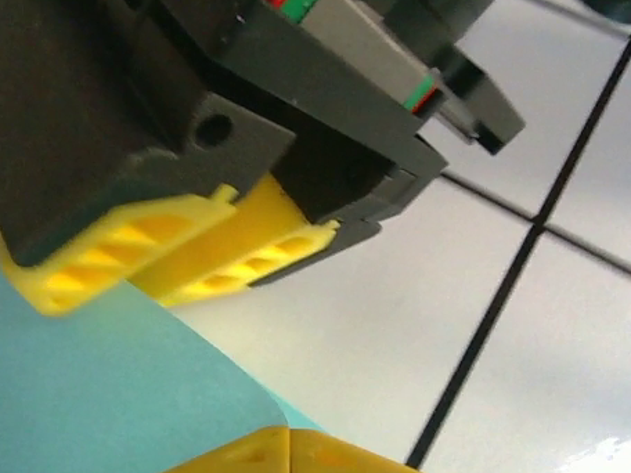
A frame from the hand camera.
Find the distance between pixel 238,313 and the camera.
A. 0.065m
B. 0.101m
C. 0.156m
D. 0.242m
C. 0.156m
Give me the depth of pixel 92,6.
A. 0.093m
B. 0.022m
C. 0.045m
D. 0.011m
A. 0.093m
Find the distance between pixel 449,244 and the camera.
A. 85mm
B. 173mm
B. 173mm
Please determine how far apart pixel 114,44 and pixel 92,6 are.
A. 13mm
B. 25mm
A. 13mm
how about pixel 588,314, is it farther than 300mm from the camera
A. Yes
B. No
B. No
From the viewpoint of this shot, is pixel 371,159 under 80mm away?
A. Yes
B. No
B. No
